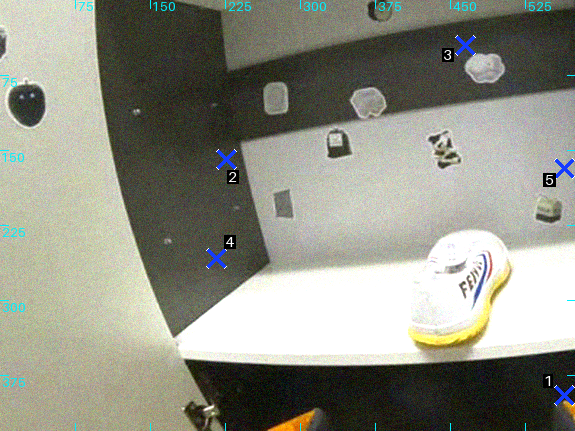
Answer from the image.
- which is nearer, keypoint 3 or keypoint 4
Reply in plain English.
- Keypoint 3 sits closer.
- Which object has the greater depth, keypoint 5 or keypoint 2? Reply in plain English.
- Keypoint 2 lies farther out.
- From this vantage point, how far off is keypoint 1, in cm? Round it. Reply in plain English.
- Roughly 48cm.
